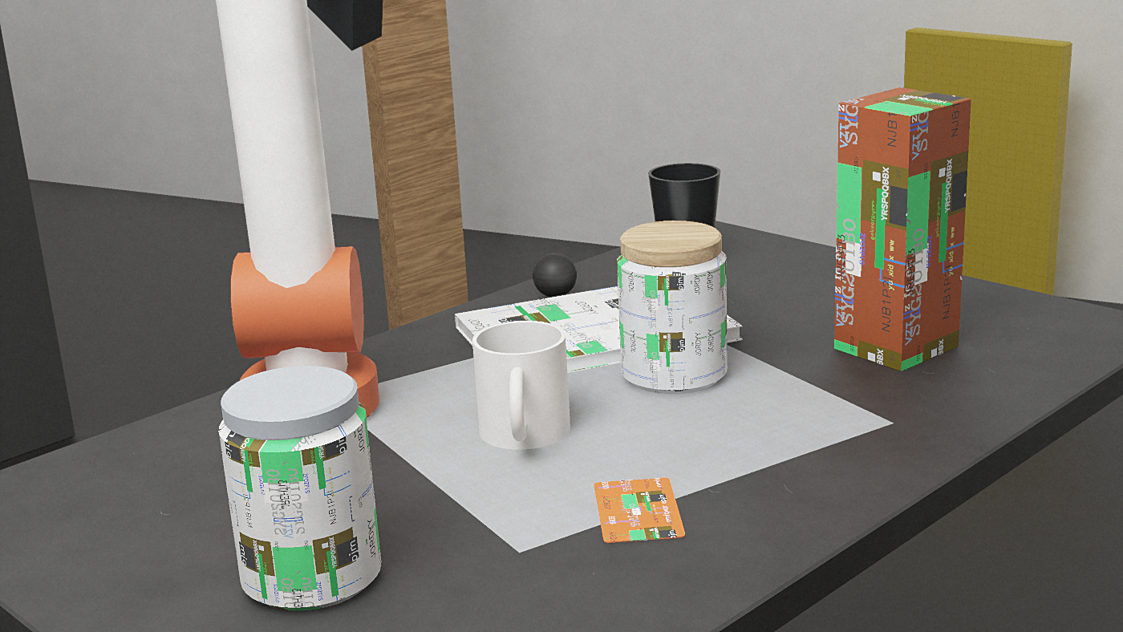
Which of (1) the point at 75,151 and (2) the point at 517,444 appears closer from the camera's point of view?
(2) the point at 517,444

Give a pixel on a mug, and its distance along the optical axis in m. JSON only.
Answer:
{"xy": [521, 384], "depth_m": 1.041}

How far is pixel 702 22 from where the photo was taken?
142.15 inches

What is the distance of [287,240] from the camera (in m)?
1.09

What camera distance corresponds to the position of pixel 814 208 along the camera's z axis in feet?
11.92

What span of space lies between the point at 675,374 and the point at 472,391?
0.556ft

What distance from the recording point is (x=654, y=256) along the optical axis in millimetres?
1129

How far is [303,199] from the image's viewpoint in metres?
1.08

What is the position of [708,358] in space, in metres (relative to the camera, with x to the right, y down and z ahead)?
(0.118, 0.034, 1.160)

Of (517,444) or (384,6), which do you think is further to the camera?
(384,6)

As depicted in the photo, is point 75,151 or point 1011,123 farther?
point 75,151

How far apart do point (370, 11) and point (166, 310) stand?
228.1 cm

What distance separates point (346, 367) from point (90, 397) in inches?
84.39

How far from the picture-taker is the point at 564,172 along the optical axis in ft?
12.95

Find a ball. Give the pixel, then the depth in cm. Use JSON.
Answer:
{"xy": [554, 275], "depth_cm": 137.5}

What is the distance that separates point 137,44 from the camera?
4.53 metres

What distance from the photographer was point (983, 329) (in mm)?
1269

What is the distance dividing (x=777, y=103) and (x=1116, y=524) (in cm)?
152.6

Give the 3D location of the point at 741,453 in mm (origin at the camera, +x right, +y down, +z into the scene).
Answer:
(132, 101, 1061)
